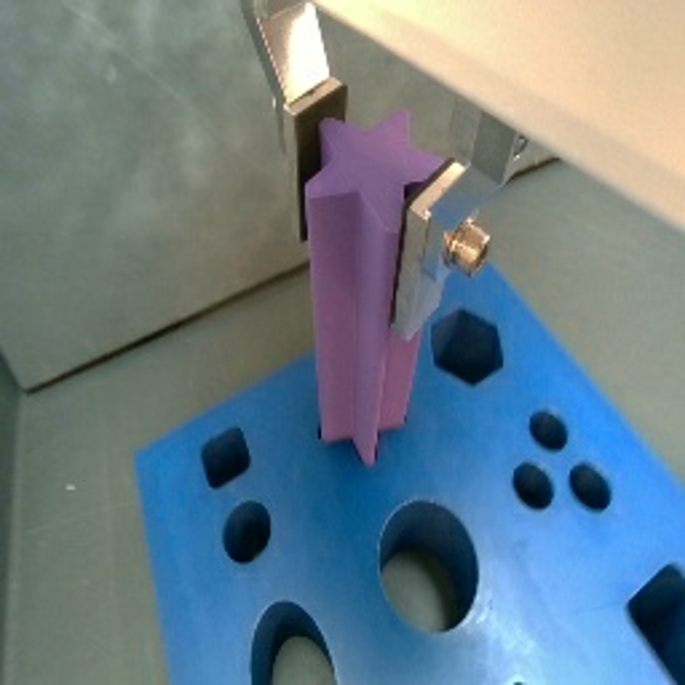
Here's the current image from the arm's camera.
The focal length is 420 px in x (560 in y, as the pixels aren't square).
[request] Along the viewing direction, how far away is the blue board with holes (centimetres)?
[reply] 18.2 centimeters
